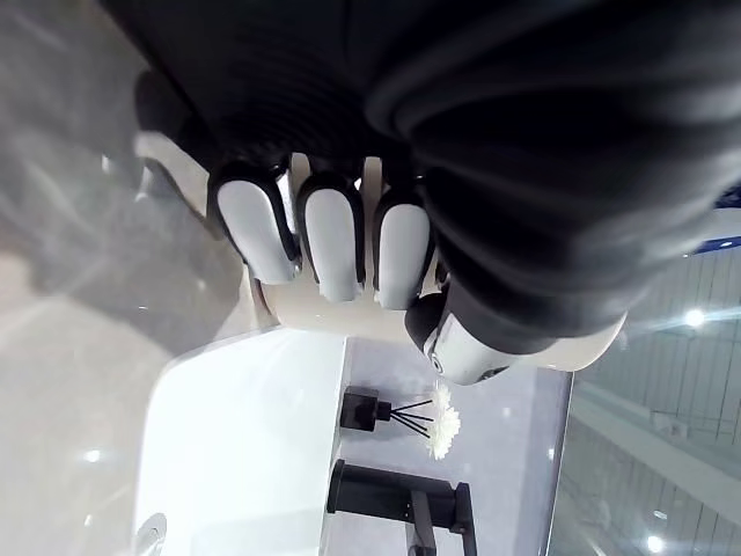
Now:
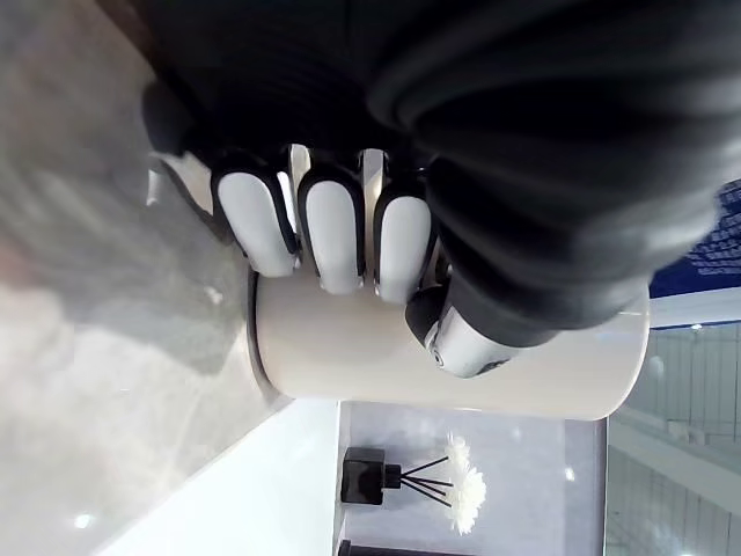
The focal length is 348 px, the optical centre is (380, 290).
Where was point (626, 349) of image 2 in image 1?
hidden
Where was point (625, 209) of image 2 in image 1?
on the gripper
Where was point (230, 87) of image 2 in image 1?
on the gripper
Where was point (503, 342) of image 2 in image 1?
on the gripper
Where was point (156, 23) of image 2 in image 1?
on the gripper
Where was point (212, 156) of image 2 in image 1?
on the gripper
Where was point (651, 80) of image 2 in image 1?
on the gripper
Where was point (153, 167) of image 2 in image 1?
on the gripper
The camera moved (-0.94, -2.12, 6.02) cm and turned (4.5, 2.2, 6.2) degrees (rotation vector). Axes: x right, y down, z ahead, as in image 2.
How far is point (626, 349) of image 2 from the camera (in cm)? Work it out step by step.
Match in image 1: hidden, so can't triangulate
Depth by eye: about 12.2 cm
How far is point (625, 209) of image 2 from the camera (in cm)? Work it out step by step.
Match in image 1: it moves with the camera, so can't triangulate
Depth by eye: about 4.5 cm
